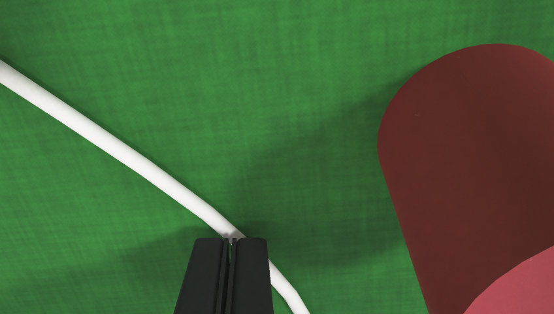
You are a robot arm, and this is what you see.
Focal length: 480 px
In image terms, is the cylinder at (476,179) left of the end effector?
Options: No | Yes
No
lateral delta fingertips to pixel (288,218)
16 mm to the right.
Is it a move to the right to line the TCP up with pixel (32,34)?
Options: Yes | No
No
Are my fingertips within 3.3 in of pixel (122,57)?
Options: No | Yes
Yes
